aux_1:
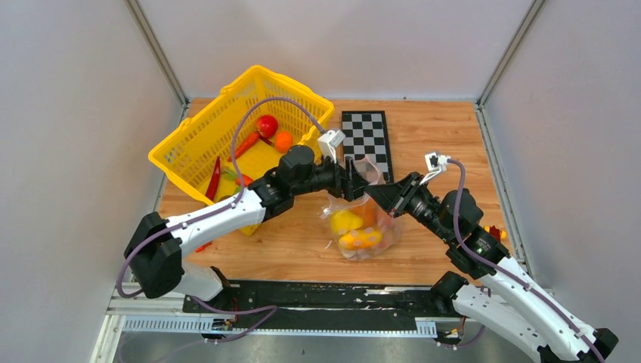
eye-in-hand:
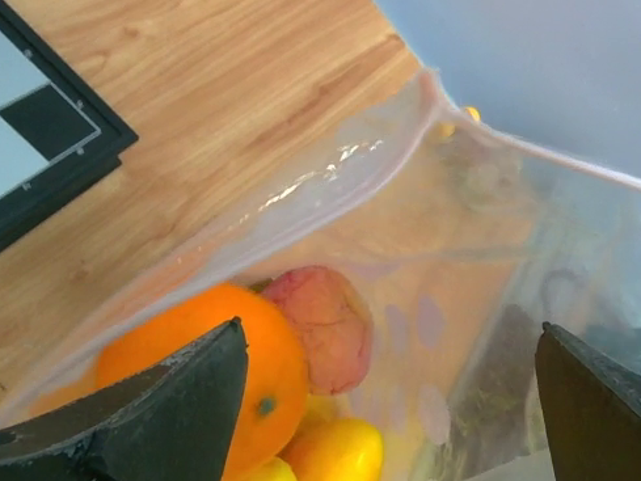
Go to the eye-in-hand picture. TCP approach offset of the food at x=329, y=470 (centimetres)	1.4
